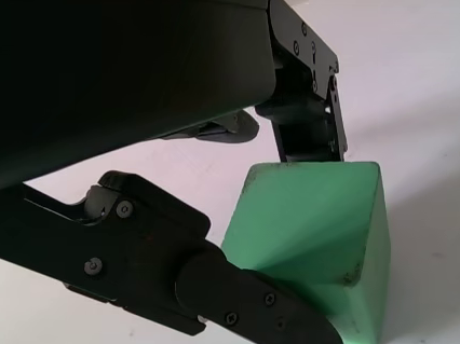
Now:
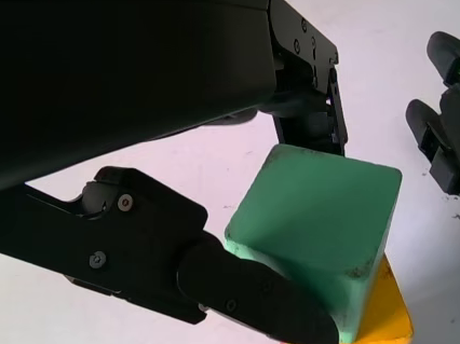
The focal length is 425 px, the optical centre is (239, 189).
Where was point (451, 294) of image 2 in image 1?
out of view
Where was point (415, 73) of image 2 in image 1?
out of view
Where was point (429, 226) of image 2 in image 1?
out of view
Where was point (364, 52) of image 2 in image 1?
out of view
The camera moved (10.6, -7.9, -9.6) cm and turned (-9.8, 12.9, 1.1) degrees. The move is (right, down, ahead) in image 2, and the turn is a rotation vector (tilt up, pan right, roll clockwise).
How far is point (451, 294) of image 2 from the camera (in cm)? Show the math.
In image 1: out of view, so can't triangulate
Estimated depth ≈ 25.5 cm
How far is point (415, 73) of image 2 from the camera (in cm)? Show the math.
In image 1: out of view, so can't triangulate
Estimated depth ≈ 36.2 cm
